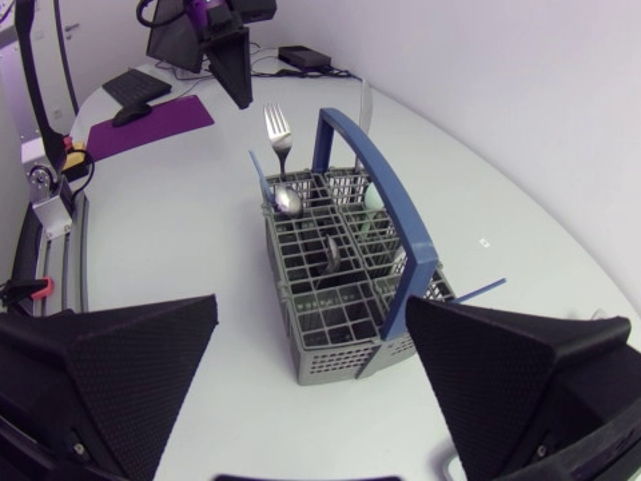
- Distance (point x=402, y=202, point x=482, y=118) (cm): 65.0
- foreground pick, point x=482, y=118 vs point x=63, y=265: point x=63, y=265
- Euclidean distance point x=460, y=421 to point x=421, y=466 (cm): 27.7
- further back: point x=309, y=401 or point x=428, y=345: point x=309, y=401
- closer one (point x=460, y=421, point x=421, y=466): point x=460, y=421
